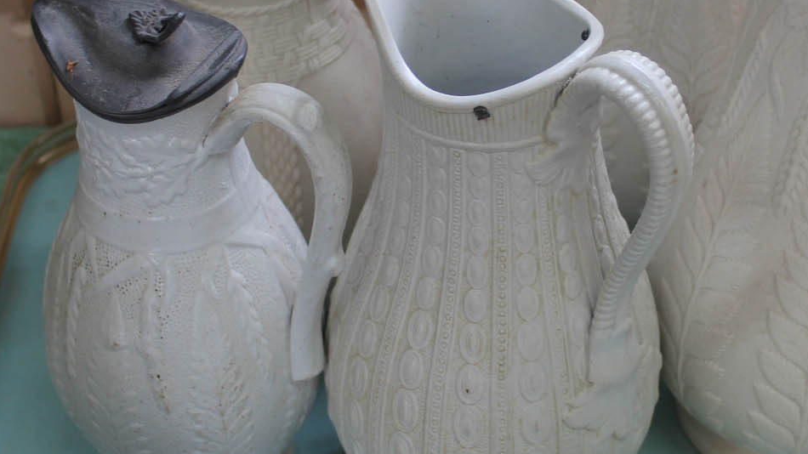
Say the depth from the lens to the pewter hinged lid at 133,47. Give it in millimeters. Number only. 623
